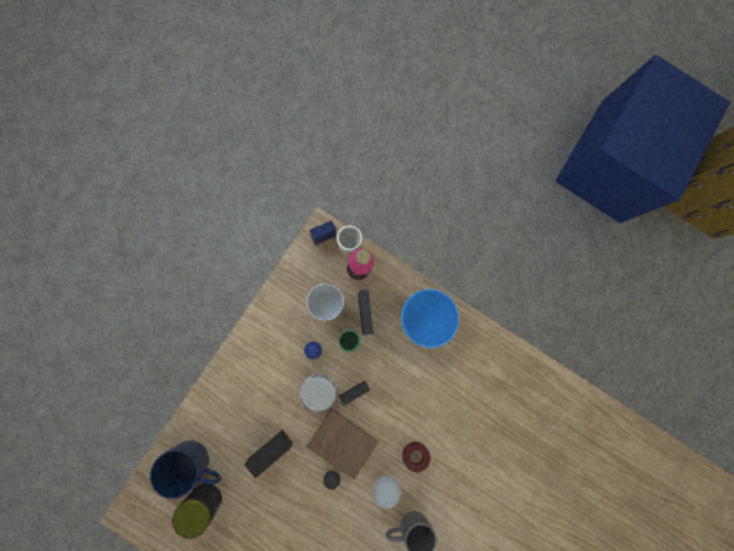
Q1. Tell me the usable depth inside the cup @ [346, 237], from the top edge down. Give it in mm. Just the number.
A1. 72

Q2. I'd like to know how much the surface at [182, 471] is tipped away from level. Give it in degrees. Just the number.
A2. 1

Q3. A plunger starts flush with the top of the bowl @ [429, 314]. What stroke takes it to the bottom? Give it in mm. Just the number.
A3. 69

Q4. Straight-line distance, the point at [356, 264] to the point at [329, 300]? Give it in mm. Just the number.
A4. 168

